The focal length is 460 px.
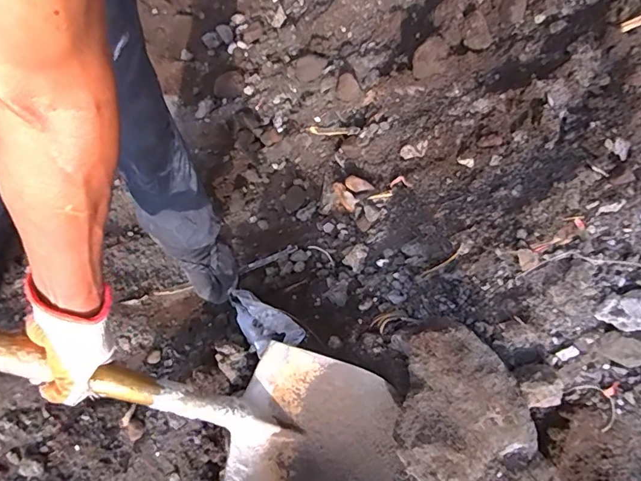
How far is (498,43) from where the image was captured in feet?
2.78

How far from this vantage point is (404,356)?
710mm

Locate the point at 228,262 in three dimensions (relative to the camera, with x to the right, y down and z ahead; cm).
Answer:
(-18.6, 4.5, 92.4)

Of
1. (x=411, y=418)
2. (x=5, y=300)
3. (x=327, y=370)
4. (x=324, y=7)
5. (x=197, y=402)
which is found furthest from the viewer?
(x=324, y=7)

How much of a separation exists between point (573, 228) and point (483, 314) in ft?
0.57

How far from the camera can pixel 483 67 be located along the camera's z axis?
2.718ft

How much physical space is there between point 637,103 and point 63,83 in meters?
0.76

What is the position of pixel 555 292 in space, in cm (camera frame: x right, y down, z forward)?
(33.1, 7.3, 65.1)

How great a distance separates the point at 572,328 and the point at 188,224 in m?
0.62

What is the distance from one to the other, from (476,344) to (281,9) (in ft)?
3.08

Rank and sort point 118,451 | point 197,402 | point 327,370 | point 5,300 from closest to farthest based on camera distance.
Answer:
1. point 197,402
2. point 327,370
3. point 118,451
4. point 5,300

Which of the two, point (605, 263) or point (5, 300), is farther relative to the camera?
point (5, 300)

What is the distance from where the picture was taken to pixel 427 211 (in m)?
0.81

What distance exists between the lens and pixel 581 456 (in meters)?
0.63

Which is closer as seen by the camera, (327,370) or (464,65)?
(327,370)

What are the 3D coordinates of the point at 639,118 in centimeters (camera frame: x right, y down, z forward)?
(47.4, -18.1, 68.9)

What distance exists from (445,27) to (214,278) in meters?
0.66

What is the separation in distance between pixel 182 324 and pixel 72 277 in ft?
1.74

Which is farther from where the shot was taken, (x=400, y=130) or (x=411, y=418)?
(x=400, y=130)

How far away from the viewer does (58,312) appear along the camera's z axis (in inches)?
15.65

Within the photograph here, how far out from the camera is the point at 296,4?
112.9 centimetres

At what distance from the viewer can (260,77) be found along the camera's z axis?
1099 mm

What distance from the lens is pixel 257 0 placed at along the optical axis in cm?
120.0
